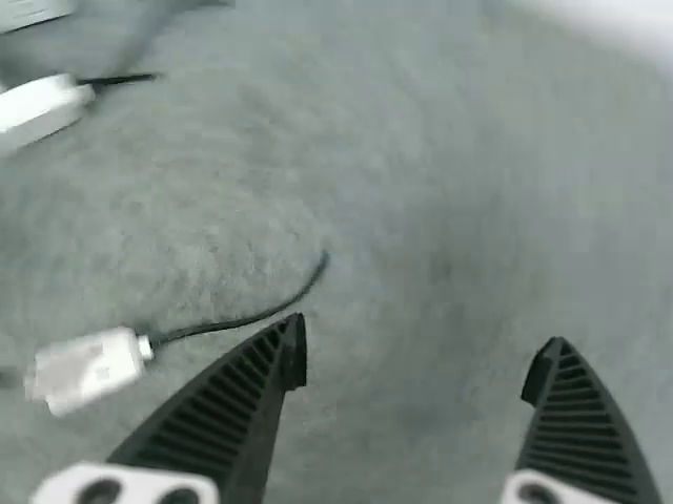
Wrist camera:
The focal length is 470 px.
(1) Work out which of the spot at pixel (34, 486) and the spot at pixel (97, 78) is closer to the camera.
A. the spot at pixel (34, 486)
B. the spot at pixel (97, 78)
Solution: A
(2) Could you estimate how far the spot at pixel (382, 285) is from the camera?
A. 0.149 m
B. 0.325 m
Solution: B
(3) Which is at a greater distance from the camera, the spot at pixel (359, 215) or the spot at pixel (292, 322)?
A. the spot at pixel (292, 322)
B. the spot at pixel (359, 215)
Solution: B
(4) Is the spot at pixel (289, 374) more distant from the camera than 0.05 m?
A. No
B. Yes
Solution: B
